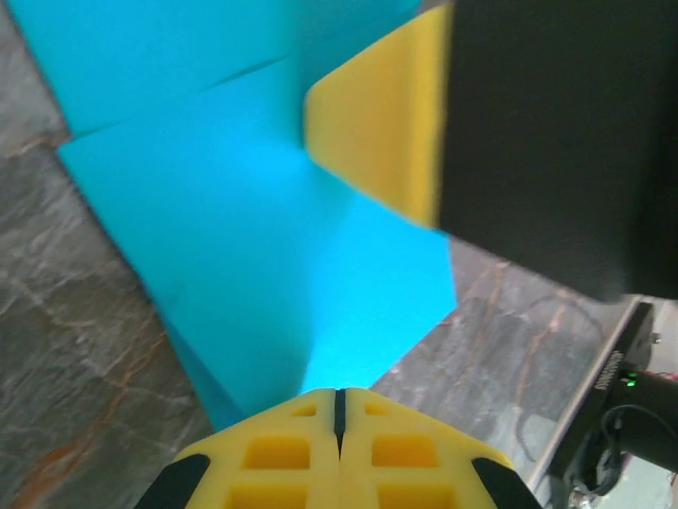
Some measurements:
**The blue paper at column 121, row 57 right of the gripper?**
no

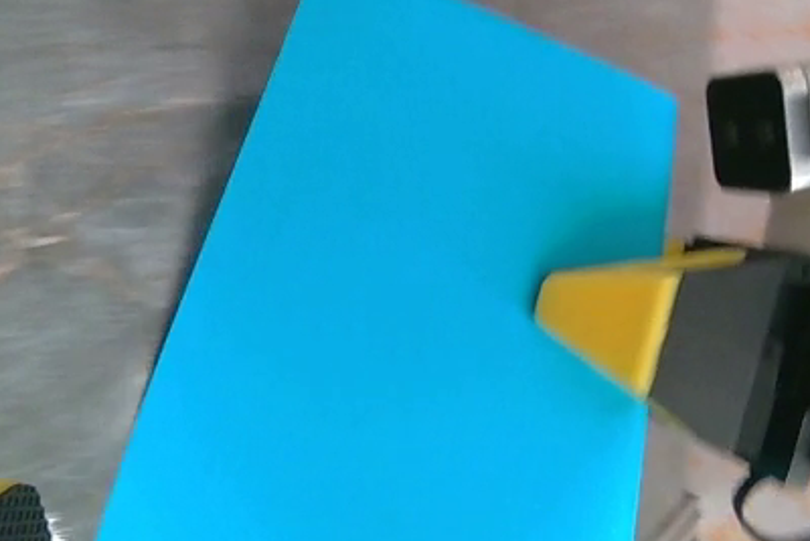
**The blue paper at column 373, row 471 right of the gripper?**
no

